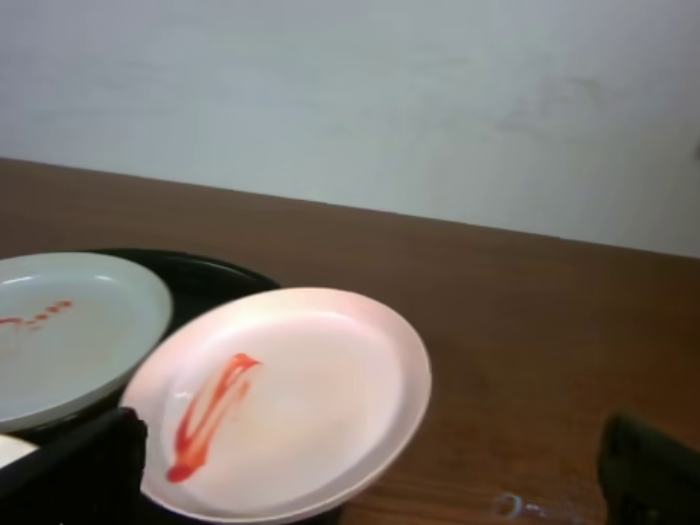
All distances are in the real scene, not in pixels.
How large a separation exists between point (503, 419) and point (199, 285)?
27.1 cm

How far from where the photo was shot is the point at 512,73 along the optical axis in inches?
20.89

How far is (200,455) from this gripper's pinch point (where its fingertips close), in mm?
211

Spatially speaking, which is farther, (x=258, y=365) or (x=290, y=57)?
(x=290, y=57)

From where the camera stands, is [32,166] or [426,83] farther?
[32,166]

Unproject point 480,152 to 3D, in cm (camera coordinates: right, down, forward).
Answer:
(16.2, -13.6, 57.8)

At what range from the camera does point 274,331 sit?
14.08 inches

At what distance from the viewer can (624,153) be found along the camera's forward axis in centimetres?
55.3

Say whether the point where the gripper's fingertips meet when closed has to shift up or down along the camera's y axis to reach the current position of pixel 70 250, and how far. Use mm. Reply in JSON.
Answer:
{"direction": "up", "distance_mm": 47}

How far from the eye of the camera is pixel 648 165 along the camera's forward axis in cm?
55.5

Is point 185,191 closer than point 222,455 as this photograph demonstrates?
No

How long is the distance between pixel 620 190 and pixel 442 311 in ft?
1.037

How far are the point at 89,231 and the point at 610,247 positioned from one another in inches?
24.51

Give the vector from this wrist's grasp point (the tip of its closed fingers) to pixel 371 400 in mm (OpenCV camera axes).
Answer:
(10, 52, 203)

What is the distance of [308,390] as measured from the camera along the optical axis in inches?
12.23

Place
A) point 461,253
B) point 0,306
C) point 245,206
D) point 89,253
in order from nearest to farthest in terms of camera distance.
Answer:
point 0,306
point 89,253
point 461,253
point 245,206

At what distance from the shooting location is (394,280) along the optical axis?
48.0cm

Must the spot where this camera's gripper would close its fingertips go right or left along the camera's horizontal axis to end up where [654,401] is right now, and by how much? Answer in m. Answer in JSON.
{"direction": "right", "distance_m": 0.233}

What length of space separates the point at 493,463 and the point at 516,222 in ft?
1.273

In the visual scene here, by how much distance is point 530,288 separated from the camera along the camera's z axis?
1.608 ft

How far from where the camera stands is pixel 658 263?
572mm

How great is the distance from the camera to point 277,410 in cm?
29.7

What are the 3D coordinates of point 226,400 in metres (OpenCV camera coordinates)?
(-0.078, 0.088, 0.306)

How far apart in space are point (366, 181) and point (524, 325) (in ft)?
0.928

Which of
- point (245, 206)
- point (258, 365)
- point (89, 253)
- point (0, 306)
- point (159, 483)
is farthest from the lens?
point (245, 206)

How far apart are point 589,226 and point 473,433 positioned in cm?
40.2

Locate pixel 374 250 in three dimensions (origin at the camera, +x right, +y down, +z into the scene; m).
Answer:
(0.028, -0.014, 0.533)
